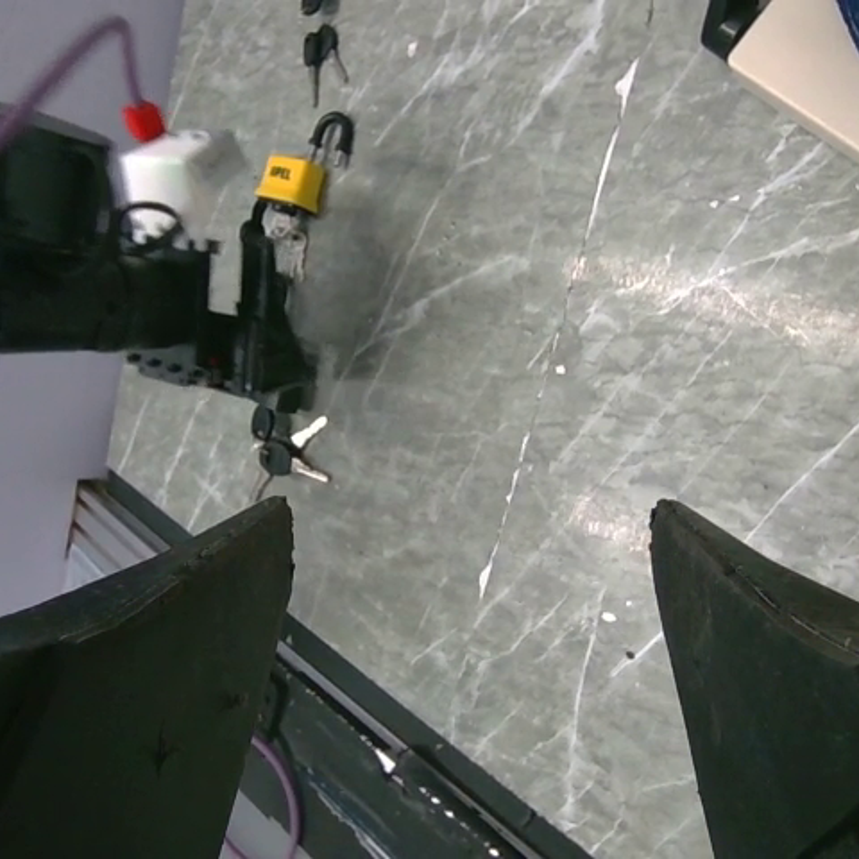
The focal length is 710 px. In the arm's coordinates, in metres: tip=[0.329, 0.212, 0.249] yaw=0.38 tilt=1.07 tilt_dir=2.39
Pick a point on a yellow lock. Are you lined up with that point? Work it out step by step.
Yellow lock: at (294, 179)
Going straight down, the gripper lands at: (790, 480)
Gap right in the image ≈ -0.339 m
Gap up in the image ≈ 0.216 m
Image right, in the arm's axes = (cos(yaw), sin(yaw)) = (cos(0.38), sin(0.38)) = (0.929, 0.371)
Image up, in the arm's axes = (-sin(yaw), cos(yaw)) = (-0.371, 0.929)
Move = gap right · image right + gap up · image up = -0.339 · (0.929, 0.371) + 0.216 · (-0.371, 0.929) = (-0.395, 0.075) m
Target = tip + move = (0.329, 0.212) + (-0.395, 0.075) = (-0.066, 0.287) m
Distance to move = √((-0.395)² + 0.075²) = 0.402 m
Lined up (within 0.02 m)? 0.402 ≥ 0.02, so no
